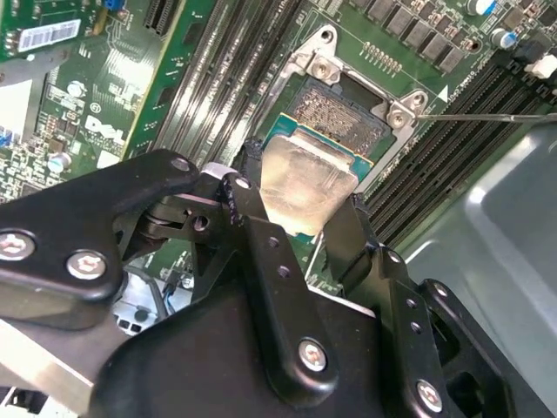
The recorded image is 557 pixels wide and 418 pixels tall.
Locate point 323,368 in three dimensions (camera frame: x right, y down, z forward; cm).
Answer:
(0.8, 2.9, 6.1)

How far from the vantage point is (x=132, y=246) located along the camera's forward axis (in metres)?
0.09

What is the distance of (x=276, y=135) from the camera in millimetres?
135

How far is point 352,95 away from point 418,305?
111 mm

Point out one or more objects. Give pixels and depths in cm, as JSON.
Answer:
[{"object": "thin metal rod", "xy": [488, 116], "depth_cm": 17.1}, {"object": "cpu", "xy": [306, 178], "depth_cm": 14.4}]

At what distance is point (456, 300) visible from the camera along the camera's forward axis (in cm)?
11.1

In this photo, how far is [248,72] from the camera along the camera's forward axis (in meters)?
0.16

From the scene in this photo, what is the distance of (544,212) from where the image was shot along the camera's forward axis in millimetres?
161

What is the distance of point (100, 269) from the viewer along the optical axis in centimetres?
6.1

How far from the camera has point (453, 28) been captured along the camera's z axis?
0.15 meters

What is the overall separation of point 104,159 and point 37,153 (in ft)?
0.12

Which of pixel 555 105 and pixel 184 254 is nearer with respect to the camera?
pixel 555 105

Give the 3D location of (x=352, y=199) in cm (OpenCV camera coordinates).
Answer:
(3.2, -0.3, 14.8)

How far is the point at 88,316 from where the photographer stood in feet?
0.19

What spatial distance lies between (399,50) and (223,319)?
0.484ft

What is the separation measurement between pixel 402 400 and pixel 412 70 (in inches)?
5.82

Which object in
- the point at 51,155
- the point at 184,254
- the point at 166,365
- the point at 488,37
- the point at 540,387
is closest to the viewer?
the point at 166,365

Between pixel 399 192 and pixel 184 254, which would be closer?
pixel 399 192
